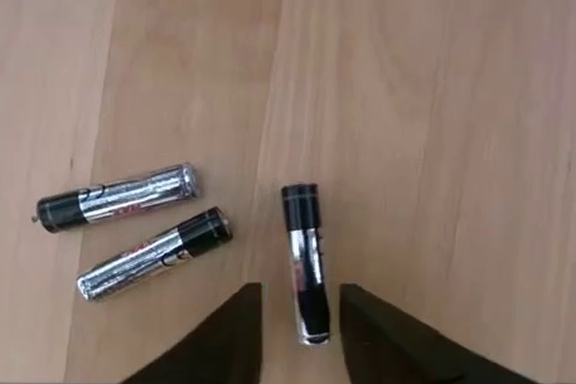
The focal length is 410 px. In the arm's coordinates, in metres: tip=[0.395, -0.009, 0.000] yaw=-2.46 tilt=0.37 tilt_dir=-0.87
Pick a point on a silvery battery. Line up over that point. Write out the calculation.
Silvery battery: pixel (202, 232)
Spot straight below the gripper: (309, 301)
Gap right in the picture ≈ -0.029 m
Gap up in the picture ≈ 0.018 m
Picture right, in the arm's axes = (cos(yaw), sin(yaw)) = (cos(-2.46), sin(-2.46)) = (-0.777, -0.630)
Picture up, in the arm's axes = (-sin(yaw), cos(yaw)) = (0.630, -0.777)
Move = gap right × picture right + gap up × picture up = -0.029 × (-0.777, -0.630) + 0.018 × (0.630, -0.777) = (0.034, 0.004) m
Target = tip + move = (0.395, -0.009) + (0.034, 0.004) = (0.429, -0.005) m
Distance to move = √(0.034² + 0.004²) = 0.034 m
Lined up before moving (within 0.02 m)? 0.034 ≥ 0.02, so no
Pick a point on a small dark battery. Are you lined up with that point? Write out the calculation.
Small dark battery: pixel (300, 194)
Spot straight below the gripper: (309, 301)
Gap right in the picture ≈ -0.002 m
Gap up in the picture ≈ 0.029 m
Picture right, in the arm's axes = (cos(yaw), sin(yaw)) = (cos(-2.46), sin(-2.46)) = (-0.777, -0.630)
Picture up, in the arm's axes = (-sin(yaw), cos(yaw)) = (0.630, -0.777)
Move = gap right × picture right + gap up × picture up = -0.002 × (-0.777, -0.630) + 0.029 × (0.630, -0.777) = (0.020, -0.021) m
Target = tip + move = (0.395, -0.009) + (0.020, -0.021) = (0.415, -0.030) m
Distance to move = √(0.020² + (-0.021)²) = 0.029 m
Lined up (within 0.02 m)? 0.029 ≥ 0.02, so no
